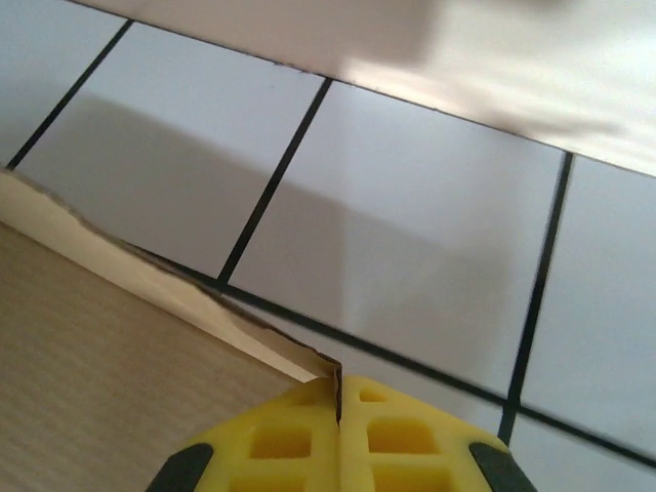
what is distance of the point at 100,426 to the camera
Use a full sentence.

The camera is separated from the point at 100,426 by 12.2 cm.

How far off is the point at 277,297 from whoever took this picture? Use a full sentence.

The camera's distance to the point at 277,297 comes out to 13.5 cm.

How far back from the lens is the point at 531,149? Use a full sentence.

The point at 531,149 has a depth from the camera of 15.4 cm.

